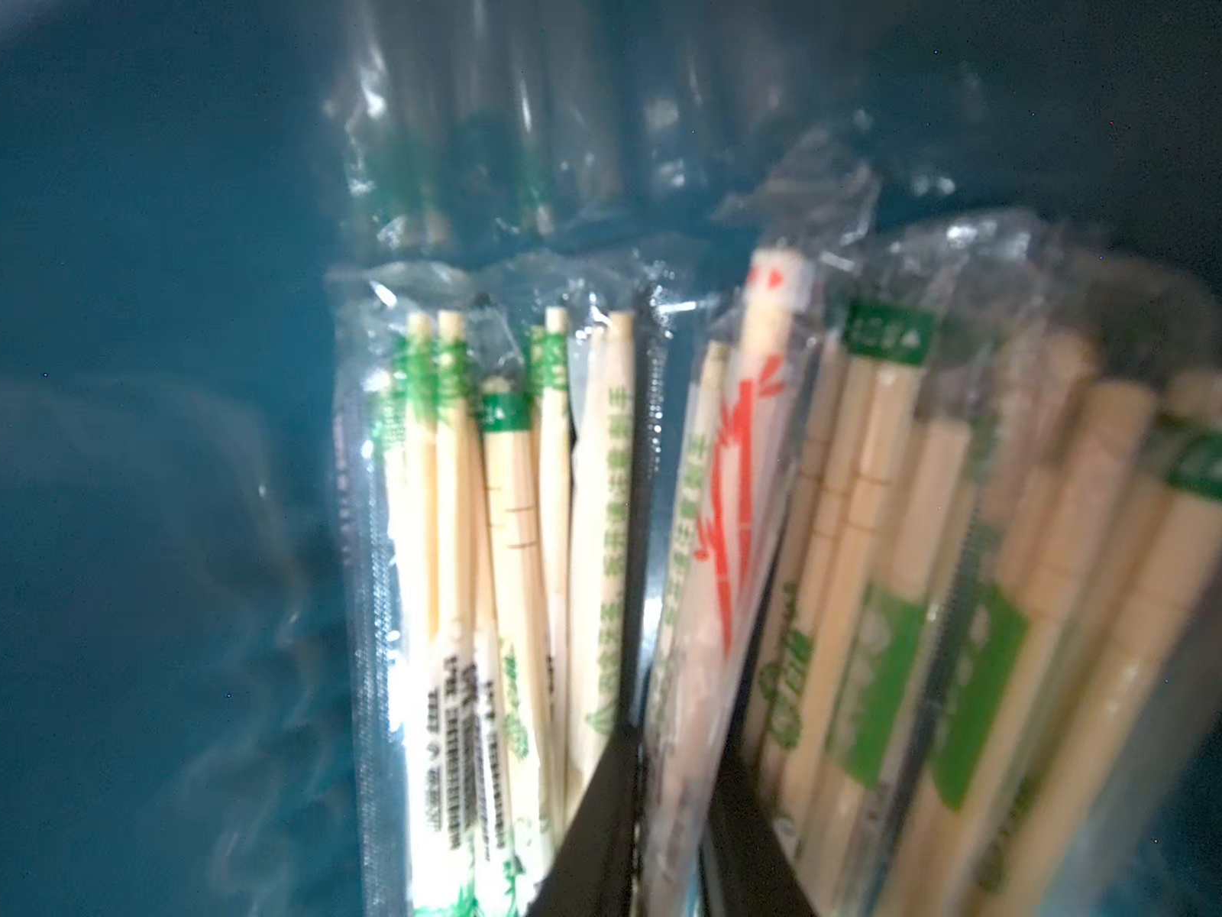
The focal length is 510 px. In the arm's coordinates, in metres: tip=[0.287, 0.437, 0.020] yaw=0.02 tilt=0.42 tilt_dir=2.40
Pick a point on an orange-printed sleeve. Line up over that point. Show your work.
Orange-printed sleeve: at (727, 516)
Where the gripper would land: (681, 750)
Error right in the image ≈ 0.011 m
Error up in the image ≈ 0.047 m
Image right, in the arm's axes = (cos(yaw), sin(yaw)) = (cos(0.02), sin(0.02)) = (1.000, 0.020)
Image up, in the arm's axes = (-sin(yaw), cos(yaw)) = (-0.020, 1.000)
Move = error right · image right + error up · image up = 0.011 · (1.000, 0.020) + 0.047 · (-0.020, 1.000) = (0.010, 0.047) m
Target = tip + move = (0.287, 0.437) + (0.010, 0.047) = (0.297, 0.484) m
Distance to move = √(0.010² + 0.047²) = 0.048 m
Lined up before moving (within 0.02 m)? 0.048 ≥ 0.02, so no
